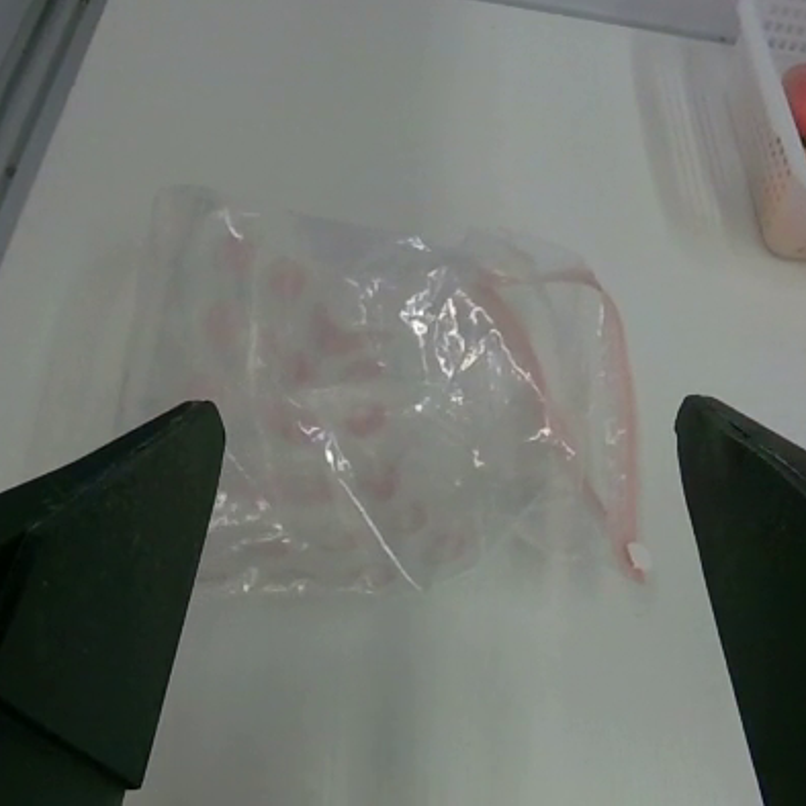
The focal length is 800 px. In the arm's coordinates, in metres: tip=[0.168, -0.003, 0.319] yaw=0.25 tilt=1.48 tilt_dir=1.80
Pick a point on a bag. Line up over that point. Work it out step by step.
Bag: pixel (424, 401)
Where the gripper would land: (341, 700)
Offset right in the image ≈ 0.038 m
Offset up in the image ≈ 0.170 m
Image right, in the arm's axes = (cos(yaw), sin(yaw)) = (cos(0.25), sin(0.25)) = (0.969, 0.247)
Image up, in the arm's axes = (-sin(yaw), cos(yaw)) = (-0.247, 0.969)
Move = offset right · image right + offset up · image up = 0.038 · (0.969, 0.247) + 0.170 · (-0.247, 0.969) = (-0.005, 0.174) m
New position = tip + move = (0.168, -0.003) + (-0.005, 0.174) = (0.163, 0.171) m
Length of the move = √((-0.005)² + 0.174²) = 0.174 m
Lined up before moving (within 0.02 m)? 0.174 ≥ 0.02, so no
